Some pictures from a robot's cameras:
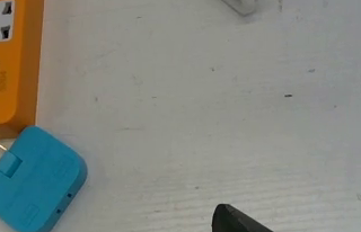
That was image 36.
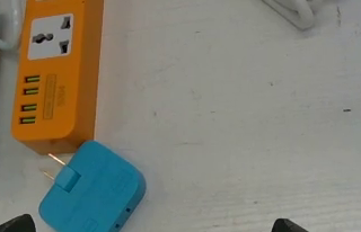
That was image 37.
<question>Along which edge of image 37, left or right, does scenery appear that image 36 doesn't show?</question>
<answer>left</answer>
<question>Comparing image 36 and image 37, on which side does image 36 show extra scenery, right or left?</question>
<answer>right</answer>
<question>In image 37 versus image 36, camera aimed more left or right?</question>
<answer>left</answer>
